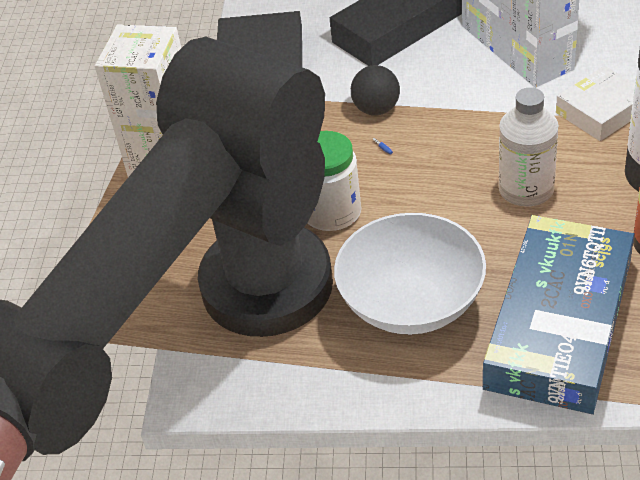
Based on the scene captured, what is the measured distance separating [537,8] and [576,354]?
0.461m

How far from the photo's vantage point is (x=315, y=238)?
1.256 m

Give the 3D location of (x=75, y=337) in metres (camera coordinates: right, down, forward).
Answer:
(-0.221, 0.088, 1.046)

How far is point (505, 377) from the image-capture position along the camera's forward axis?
43.76 inches

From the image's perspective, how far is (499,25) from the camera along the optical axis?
57.46 inches

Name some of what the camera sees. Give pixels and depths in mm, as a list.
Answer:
- bottle (528, 150): 1245 mm

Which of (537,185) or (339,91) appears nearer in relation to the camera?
(537,185)

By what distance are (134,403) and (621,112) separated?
1102 mm

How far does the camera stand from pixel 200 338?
1.221m

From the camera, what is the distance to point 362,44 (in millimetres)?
1493

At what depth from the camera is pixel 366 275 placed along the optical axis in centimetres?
123.8

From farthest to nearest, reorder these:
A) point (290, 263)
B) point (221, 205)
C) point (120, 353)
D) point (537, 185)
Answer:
point (120, 353), point (537, 185), point (290, 263), point (221, 205)

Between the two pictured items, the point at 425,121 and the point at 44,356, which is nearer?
the point at 44,356

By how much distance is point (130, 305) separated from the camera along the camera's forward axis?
3.502ft

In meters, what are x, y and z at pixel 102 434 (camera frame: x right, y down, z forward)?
(-0.386, 0.345, 2.056)

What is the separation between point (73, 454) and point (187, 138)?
1130mm

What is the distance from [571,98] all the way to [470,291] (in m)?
0.325

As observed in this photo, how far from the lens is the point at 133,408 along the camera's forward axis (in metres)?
2.089
